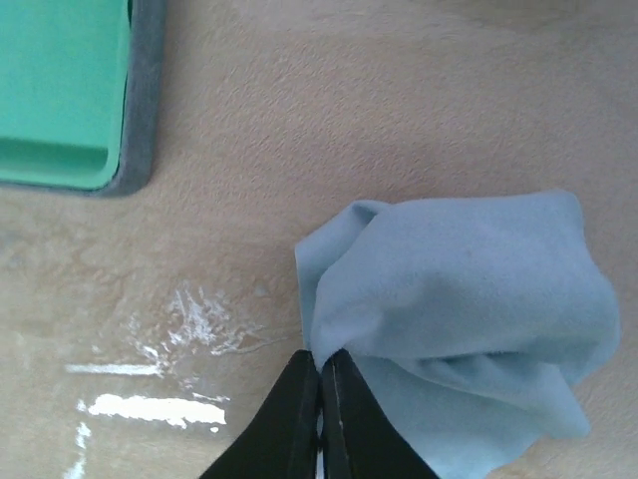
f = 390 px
Could you estimate how far the cloth at [459, 319] is from the camera (mm)? No need to be exact.
Answer: 87 mm
Estimate how far from the lens the spot at [152, 321] is. (Unit: mm) No need to be exact.
Answer: 105 mm
What depth would a depth sensor at the camera report for the spot at [426, 139] (mm)? No need to be exact.
Answer: 101 mm
